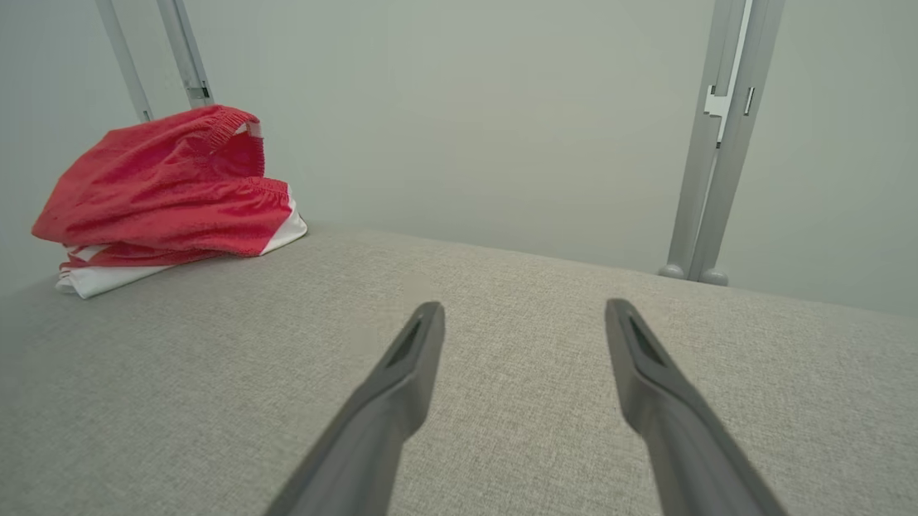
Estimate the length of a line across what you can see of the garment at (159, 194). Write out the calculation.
True size ≈ 14.1 cm
Edges: (140, 123), (179, 264)
Size in the image = √((179 - 140)² + (264 - 123)²) = 146 px
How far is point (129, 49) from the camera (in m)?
0.724
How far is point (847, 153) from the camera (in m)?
0.505
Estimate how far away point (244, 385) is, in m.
0.240
